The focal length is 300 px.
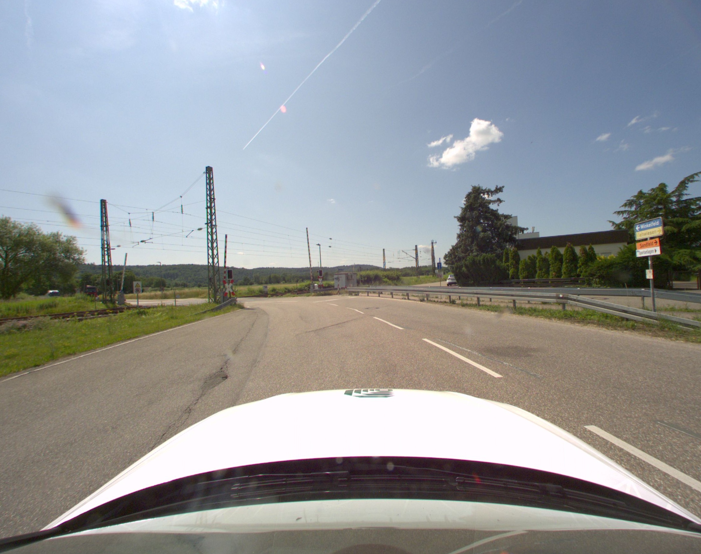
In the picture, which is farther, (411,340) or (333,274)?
(333,274)

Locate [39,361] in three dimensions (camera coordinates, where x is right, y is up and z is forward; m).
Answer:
(-6.86, -1.84, 6.91)

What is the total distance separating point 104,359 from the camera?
264 inches

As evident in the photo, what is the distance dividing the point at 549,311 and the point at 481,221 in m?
23.3

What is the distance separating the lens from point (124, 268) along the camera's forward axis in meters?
33.1

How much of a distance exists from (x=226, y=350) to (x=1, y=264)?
58742 mm

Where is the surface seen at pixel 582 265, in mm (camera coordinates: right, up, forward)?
(15418, 723, 18884)

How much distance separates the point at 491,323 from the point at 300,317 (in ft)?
24.3

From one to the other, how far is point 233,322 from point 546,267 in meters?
21.0

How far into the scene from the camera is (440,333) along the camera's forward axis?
26.1 ft

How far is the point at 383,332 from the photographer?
8.22 m

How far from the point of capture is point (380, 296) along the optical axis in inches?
903

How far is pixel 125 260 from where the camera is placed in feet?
109

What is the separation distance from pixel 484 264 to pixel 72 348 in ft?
80.1

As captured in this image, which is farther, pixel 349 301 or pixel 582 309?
pixel 349 301

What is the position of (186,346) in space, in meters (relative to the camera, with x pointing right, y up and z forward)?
(-4.04, -1.71, 7.57)

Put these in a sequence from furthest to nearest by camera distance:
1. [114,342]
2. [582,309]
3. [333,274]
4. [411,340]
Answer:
[333,274] → [114,342] → [582,309] → [411,340]

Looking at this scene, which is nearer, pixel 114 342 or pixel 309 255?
pixel 114 342

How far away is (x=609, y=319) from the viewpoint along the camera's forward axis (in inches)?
307

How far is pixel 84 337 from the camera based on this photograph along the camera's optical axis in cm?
1110

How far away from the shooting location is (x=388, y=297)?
20.8 meters

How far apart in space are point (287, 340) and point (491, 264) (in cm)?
2100

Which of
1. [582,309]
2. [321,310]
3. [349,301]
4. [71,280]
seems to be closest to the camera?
[582,309]
